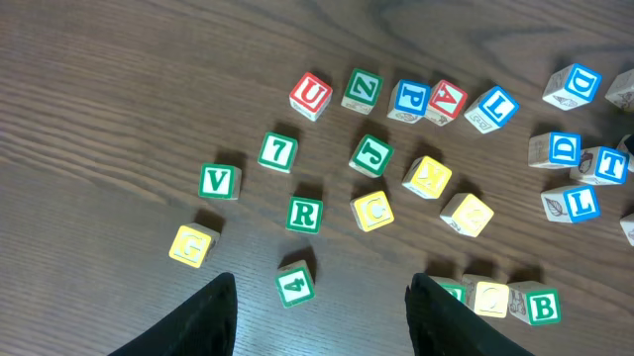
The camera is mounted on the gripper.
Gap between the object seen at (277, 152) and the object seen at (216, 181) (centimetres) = 2.1
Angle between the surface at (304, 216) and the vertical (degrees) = 90
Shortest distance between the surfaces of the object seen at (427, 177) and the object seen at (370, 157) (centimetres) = 2.4
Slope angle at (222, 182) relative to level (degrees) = 1
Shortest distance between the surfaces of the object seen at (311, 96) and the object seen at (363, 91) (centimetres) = 1.1
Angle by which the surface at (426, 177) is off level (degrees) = 2
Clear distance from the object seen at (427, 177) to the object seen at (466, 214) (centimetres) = 1.8
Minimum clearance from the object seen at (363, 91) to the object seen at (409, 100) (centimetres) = 1.3
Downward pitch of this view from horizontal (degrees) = 86
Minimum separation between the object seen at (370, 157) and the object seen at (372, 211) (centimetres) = 1.3
